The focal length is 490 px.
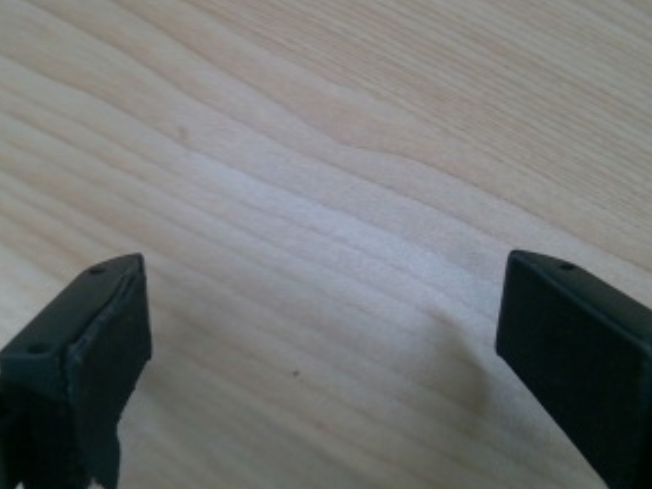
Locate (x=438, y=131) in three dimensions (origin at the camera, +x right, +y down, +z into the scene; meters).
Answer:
(0.030, -0.030, 0.135)

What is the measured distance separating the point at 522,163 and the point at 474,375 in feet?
0.191

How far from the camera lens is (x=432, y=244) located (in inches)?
4.82

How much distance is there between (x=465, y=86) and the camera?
0.141 meters

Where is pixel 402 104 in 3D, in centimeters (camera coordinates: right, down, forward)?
(2.1, -3.8, 13.7)

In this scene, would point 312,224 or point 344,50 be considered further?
point 344,50

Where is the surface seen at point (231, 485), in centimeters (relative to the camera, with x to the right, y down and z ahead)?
(-1.9, 4.9, 9.7)

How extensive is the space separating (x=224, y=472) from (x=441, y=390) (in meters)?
0.049

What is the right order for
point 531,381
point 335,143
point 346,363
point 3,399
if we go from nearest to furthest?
point 3,399 → point 531,381 → point 346,363 → point 335,143

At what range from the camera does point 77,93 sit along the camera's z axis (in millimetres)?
126

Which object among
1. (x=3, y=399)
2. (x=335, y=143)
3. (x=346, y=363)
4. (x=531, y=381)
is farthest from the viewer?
(x=335, y=143)

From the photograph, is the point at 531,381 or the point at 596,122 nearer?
the point at 531,381

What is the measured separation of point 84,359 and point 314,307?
5.9 cm

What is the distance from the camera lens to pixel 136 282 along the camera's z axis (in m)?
0.081

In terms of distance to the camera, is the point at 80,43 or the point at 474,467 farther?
the point at 80,43

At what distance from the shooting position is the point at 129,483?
0.094 meters

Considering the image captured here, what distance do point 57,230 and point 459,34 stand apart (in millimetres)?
124

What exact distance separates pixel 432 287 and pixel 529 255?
0.031 meters

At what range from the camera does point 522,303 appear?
0.290 ft

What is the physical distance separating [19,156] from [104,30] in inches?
1.78

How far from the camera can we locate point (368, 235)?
121 mm

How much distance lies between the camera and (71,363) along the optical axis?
0.058m

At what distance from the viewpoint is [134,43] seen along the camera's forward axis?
0.439 ft
